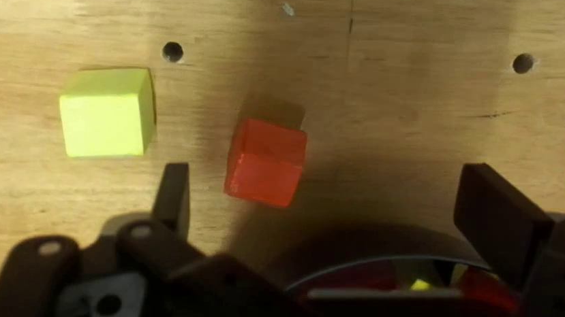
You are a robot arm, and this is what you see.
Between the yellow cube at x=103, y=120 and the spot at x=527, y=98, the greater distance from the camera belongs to the spot at x=527, y=98.
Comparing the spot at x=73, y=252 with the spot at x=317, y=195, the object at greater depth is the spot at x=317, y=195.
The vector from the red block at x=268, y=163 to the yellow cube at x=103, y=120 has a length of 71 mm.
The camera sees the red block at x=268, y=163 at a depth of 208 mm.
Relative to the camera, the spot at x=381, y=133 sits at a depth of 245 mm.
